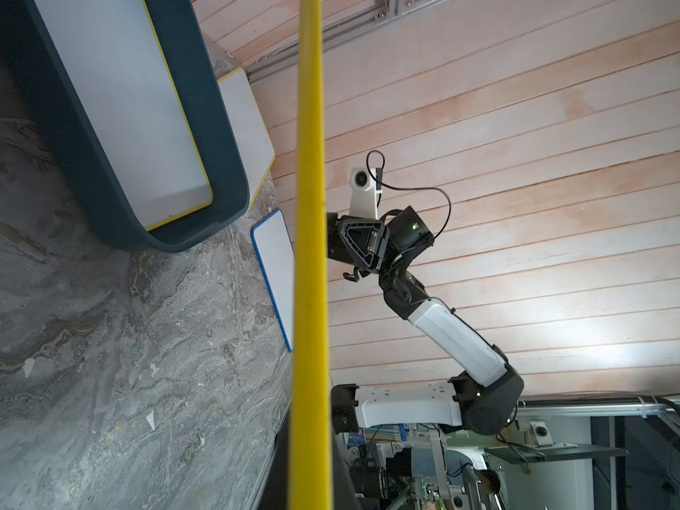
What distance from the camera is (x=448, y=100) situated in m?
0.735

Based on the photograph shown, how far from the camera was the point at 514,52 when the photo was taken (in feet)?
2.273

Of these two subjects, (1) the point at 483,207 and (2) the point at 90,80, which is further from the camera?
(1) the point at 483,207

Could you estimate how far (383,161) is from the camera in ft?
2.550

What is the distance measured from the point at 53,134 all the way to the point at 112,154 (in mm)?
76

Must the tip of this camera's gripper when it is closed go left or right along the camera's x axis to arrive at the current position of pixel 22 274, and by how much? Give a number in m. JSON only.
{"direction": "left", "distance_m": 0.236}

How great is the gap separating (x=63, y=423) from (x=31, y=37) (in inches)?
10.87

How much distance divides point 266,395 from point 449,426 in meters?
0.349

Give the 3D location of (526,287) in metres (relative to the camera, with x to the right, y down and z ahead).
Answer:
(0.483, 0.083, 0.815)

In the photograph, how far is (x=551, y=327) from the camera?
0.824m

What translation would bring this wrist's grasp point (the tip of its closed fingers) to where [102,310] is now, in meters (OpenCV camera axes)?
(-0.219, -0.002, 0.156)

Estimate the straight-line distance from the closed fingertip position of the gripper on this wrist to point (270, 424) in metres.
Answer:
0.503

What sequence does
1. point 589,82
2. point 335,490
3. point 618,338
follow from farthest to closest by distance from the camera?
point 618,338
point 589,82
point 335,490

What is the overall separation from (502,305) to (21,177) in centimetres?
96.1

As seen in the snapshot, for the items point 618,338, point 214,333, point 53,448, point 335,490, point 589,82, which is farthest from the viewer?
point 618,338

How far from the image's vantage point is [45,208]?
0.714ft

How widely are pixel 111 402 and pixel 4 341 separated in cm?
10.2

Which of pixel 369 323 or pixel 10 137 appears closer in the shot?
pixel 10 137

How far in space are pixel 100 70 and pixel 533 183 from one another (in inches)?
34.04

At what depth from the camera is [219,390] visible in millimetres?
395

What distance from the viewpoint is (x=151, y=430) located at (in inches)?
10.93

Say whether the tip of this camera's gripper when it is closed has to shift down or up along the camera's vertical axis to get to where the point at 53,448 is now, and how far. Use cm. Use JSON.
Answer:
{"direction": "down", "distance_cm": 8.9}

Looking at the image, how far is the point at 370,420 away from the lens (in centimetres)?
59.5

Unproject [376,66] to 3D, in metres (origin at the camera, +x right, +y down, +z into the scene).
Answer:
(0.086, -0.436, 0.733)

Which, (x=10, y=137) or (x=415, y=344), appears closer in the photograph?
(x=10, y=137)

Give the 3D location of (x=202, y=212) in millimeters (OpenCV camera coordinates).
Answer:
(-203, -58, 399)

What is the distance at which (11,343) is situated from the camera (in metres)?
0.181
